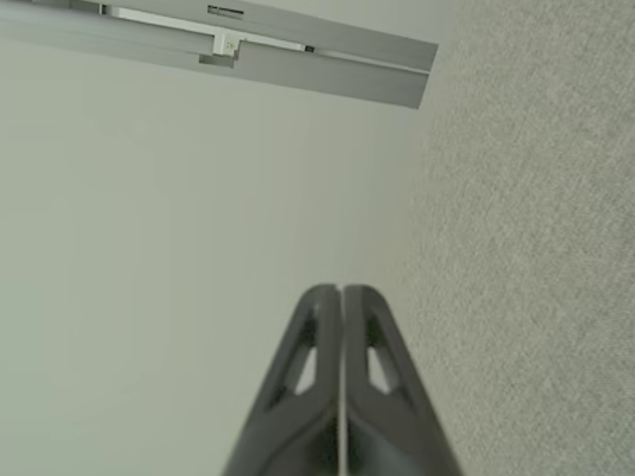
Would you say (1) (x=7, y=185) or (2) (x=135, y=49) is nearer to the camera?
(2) (x=135, y=49)

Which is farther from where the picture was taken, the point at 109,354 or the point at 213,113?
the point at 109,354

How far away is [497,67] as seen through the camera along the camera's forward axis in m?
0.31

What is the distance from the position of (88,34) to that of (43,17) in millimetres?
44

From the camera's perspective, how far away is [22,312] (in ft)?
2.89

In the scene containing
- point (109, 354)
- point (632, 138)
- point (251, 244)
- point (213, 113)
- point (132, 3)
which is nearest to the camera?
point (632, 138)

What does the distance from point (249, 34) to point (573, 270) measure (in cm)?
53.9

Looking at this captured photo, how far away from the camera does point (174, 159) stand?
772 millimetres

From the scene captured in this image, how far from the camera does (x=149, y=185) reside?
2.587 ft

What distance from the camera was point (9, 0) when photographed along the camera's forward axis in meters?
0.67

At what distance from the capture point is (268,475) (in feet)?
0.23

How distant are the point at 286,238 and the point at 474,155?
21.11 inches

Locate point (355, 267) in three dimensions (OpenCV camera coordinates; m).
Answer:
(0.047, 0.038, 0.869)

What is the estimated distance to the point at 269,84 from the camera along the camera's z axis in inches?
28.84

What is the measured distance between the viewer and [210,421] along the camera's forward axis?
3.361ft

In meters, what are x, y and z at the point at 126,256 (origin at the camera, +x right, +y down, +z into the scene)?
(-0.236, 0.023, 0.844)

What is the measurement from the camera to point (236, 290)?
88.6 cm

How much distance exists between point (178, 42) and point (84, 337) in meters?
0.43

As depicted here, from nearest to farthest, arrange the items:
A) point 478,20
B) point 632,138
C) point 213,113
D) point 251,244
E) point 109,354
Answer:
point 632,138 → point 478,20 → point 213,113 → point 251,244 → point 109,354

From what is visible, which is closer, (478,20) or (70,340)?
(478,20)

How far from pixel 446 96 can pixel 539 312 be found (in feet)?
0.55

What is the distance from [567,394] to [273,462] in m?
0.18

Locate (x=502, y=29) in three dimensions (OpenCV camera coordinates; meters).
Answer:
(0.084, -0.095, 0.314)
